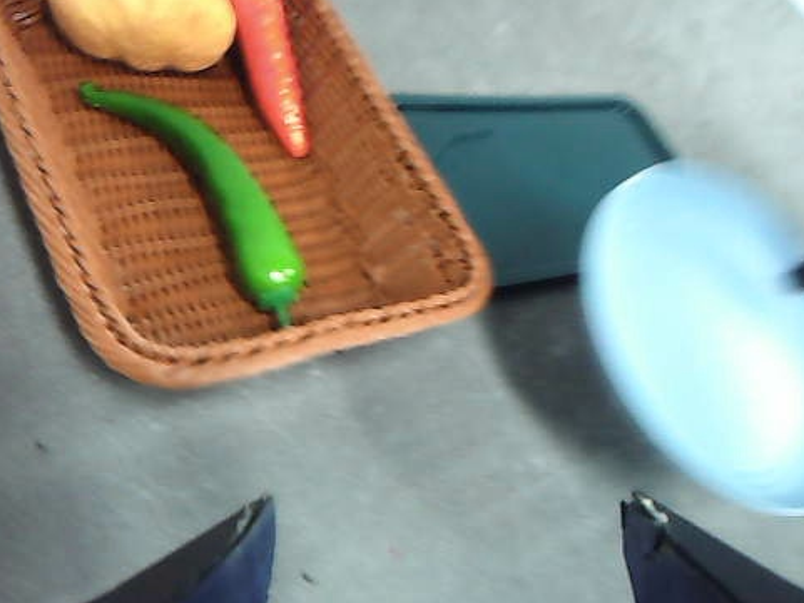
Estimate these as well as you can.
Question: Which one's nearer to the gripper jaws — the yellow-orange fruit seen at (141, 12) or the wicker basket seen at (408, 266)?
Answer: The wicker basket

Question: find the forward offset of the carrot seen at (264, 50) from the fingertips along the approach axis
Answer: ~348 millimeters

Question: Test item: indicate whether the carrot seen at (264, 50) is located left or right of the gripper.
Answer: Left

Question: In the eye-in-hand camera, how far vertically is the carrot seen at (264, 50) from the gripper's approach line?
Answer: 88 millimeters up

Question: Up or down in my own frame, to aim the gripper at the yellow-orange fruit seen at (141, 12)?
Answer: Up

